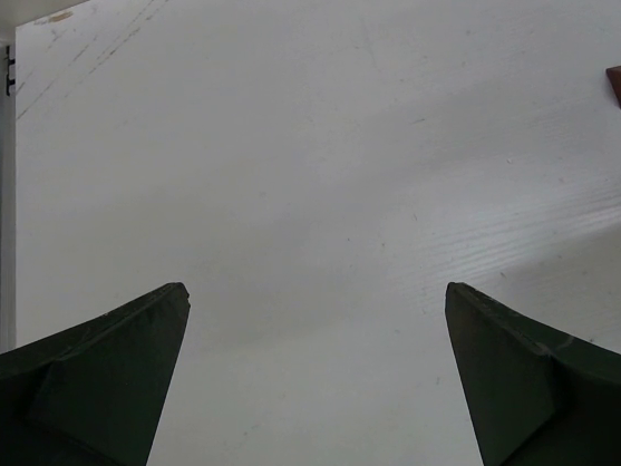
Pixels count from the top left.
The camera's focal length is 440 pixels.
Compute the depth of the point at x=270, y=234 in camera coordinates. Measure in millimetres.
371 mm.
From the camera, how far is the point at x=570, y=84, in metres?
0.353 m.
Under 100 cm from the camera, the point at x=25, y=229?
Yep.
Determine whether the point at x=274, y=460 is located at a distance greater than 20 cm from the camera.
Yep.
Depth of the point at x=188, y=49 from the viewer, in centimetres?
45.4 cm.
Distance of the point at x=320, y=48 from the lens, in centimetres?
41.9 cm.
